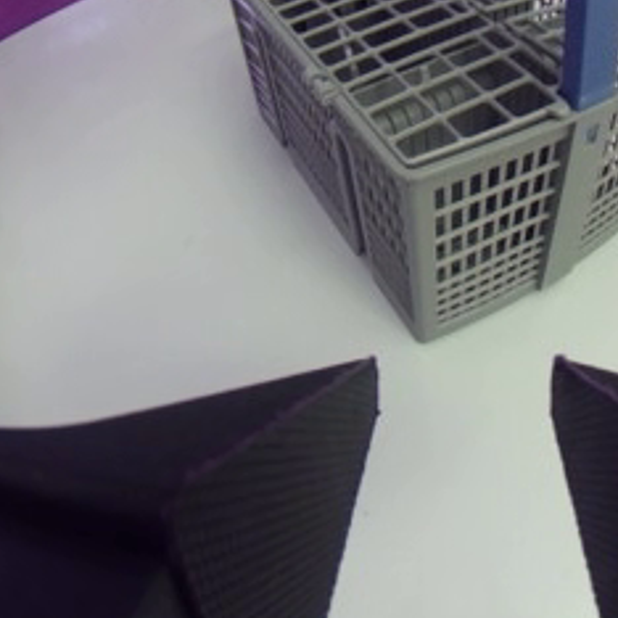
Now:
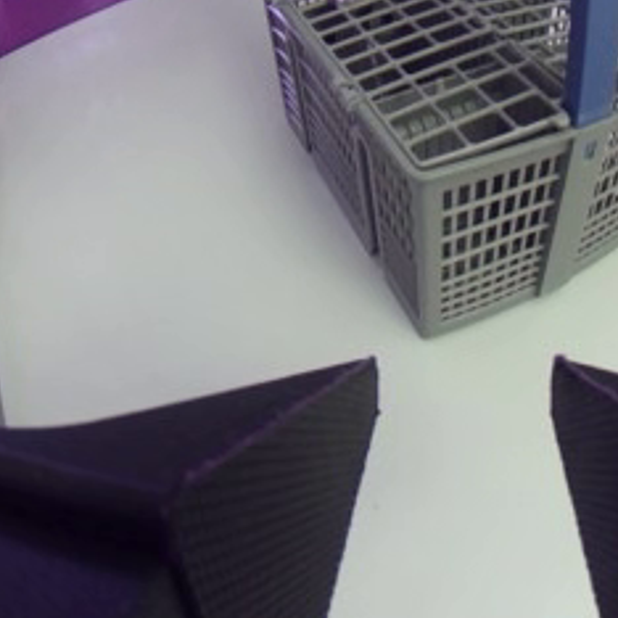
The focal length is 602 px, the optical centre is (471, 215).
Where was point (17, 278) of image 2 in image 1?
[3, 275]
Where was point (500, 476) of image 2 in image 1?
[499, 483]
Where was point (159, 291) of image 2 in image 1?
[145, 287]
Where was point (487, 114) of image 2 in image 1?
[478, 104]
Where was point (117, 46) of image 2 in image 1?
[107, 31]
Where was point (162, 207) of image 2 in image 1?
[149, 198]
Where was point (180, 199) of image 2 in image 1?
[168, 189]
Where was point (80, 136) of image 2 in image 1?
[68, 125]
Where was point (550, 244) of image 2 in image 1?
[551, 235]
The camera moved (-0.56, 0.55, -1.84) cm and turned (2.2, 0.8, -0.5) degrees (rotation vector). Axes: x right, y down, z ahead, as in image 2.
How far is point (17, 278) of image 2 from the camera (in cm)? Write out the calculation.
Match in image 1: (3, 275)
Lens distortion: too large to triangulate
Estimated depth ≈ 30.3 cm
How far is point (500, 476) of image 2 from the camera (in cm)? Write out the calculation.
Match in image 1: (499, 483)
Lens distortion: too large to triangulate
Estimated depth ≈ 24.9 cm
